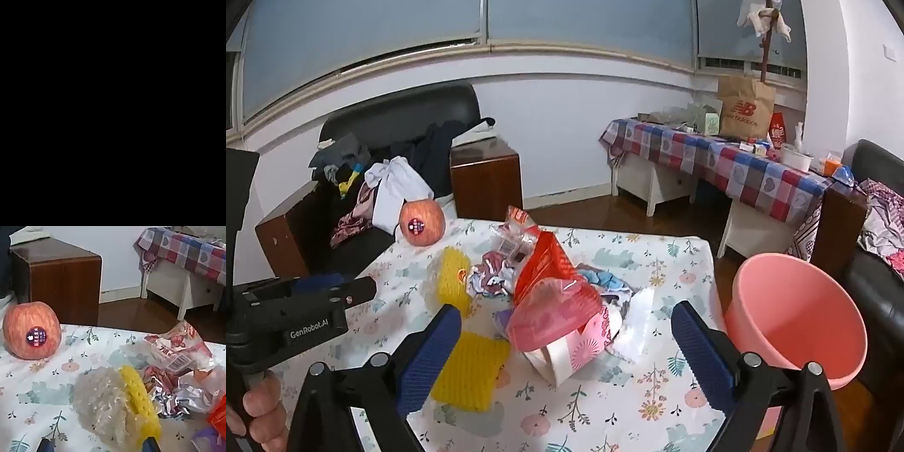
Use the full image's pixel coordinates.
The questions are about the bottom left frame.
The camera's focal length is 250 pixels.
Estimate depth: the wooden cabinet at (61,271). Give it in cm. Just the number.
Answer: 54.2
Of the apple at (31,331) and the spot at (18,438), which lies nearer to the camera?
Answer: spot at (18,438)
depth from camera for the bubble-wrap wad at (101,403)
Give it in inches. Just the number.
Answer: 9.1
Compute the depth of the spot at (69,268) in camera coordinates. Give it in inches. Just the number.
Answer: 21.5
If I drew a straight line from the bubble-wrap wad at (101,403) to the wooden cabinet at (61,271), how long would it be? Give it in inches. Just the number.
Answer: 15.5
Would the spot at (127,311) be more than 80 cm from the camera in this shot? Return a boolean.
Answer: True
